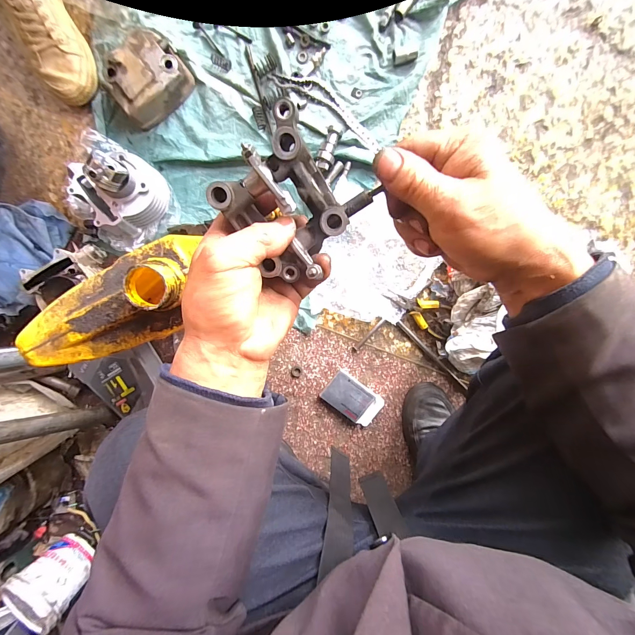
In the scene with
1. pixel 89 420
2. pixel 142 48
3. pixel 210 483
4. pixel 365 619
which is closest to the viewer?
pixel 365 619

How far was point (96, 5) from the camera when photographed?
1.720ft

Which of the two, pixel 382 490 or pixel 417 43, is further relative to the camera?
pixel 417 43

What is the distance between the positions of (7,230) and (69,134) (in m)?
0.210

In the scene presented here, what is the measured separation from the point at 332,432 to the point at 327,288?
0.957ft

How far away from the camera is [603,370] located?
179mm

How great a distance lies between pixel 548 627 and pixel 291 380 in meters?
0.495

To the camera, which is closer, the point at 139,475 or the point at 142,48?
the point at 139,475

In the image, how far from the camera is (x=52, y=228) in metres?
0.579

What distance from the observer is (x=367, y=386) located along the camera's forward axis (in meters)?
0.602

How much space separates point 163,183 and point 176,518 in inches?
21.97

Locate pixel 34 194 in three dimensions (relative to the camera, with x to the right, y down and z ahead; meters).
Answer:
(-0.543, -0.236, 0.585)

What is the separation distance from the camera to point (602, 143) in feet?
1.740

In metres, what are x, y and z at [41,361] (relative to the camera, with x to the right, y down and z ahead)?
(-0.273, 0.044, 0.302)

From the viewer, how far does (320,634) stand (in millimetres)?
175

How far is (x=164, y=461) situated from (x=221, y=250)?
0.133 m

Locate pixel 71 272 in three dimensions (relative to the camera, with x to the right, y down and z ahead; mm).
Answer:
(-430, -79, 534)

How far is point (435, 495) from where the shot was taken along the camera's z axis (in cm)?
34.5

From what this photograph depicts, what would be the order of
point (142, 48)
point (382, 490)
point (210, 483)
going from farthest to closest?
1. point (142, 48)
2. point (382, 490)
3. point (210, 483)

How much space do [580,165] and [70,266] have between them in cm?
90.7

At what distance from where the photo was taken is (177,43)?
53.4 centimetres

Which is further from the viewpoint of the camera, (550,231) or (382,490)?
(550,231)

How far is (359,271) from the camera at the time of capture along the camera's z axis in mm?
560
